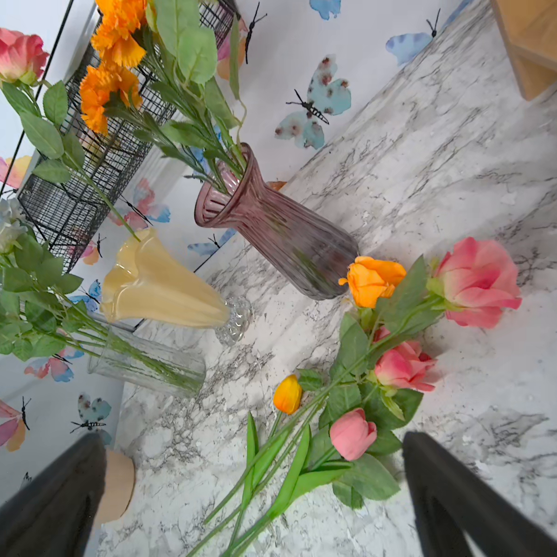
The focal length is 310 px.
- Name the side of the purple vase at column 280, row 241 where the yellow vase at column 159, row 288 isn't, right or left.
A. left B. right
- B
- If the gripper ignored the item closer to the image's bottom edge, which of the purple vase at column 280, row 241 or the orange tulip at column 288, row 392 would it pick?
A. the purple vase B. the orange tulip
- A
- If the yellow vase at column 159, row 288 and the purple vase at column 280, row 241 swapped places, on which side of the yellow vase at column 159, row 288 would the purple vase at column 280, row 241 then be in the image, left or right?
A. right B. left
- B
